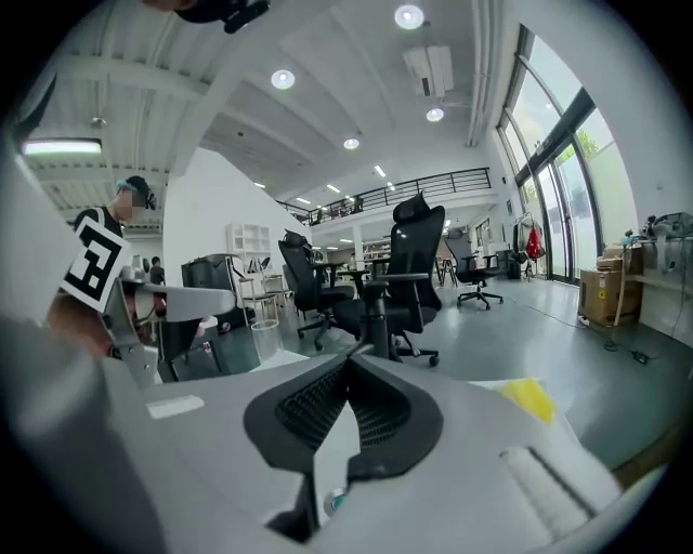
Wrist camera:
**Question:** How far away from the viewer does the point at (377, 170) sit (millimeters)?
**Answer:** Approximately 5345 mm.

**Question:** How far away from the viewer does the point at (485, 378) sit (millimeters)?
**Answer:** Approximately 689 mm.

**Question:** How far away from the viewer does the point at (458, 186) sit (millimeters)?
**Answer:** Approximately 4138 mm.

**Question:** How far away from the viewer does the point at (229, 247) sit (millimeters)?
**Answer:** Approximately 2826 mm.

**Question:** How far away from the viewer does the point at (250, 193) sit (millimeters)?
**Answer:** Approximately 3327 mm.

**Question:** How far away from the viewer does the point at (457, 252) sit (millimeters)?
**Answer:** Approximately 2016 mm.

